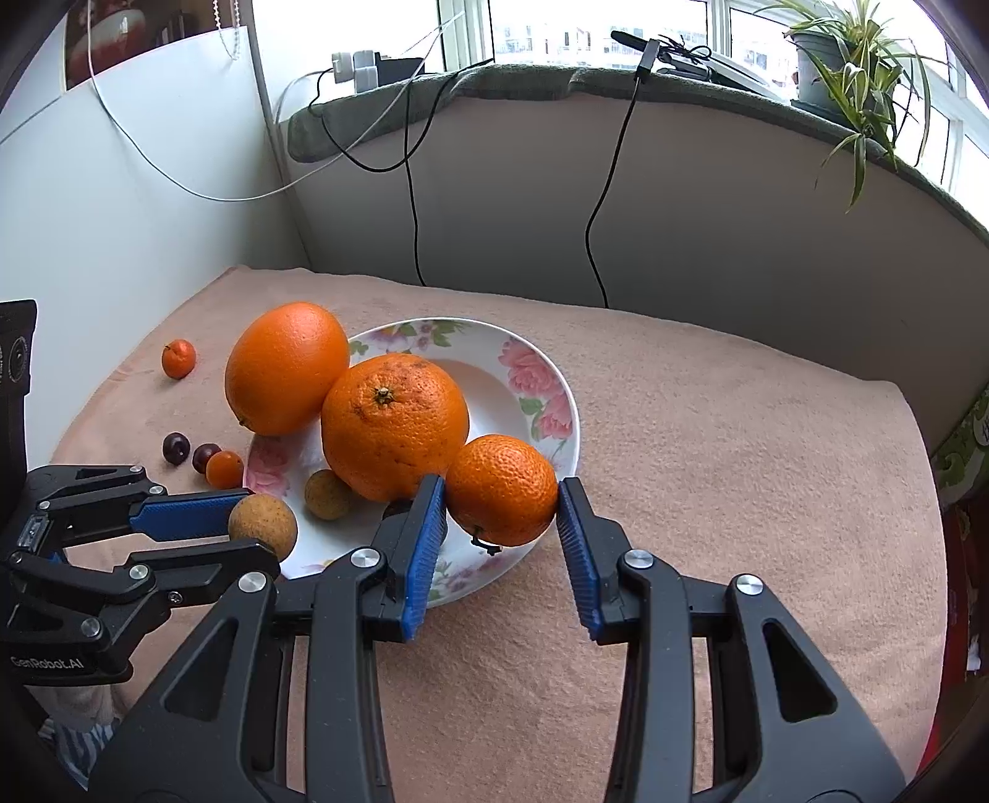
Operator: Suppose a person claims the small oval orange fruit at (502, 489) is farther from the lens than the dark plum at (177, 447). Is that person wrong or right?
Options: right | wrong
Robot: wrong
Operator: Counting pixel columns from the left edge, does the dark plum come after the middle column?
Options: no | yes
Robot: no
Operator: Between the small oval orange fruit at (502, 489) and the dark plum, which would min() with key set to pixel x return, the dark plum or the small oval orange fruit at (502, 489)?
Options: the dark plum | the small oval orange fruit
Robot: the dark plum
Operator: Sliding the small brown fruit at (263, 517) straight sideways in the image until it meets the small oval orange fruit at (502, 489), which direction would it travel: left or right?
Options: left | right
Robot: right
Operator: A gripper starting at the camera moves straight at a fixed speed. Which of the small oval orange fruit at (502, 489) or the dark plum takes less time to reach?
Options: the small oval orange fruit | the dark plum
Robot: the small oval orange fruit
